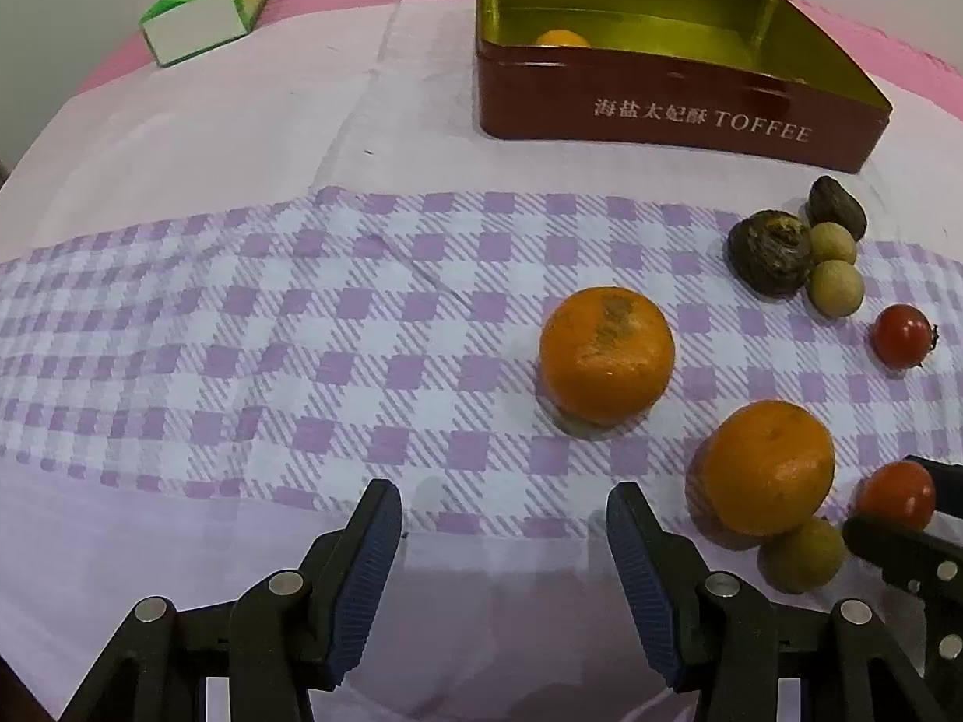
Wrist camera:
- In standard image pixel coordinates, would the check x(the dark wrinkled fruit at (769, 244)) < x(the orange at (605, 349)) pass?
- no
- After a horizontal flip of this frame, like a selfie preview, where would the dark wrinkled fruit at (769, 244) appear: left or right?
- left
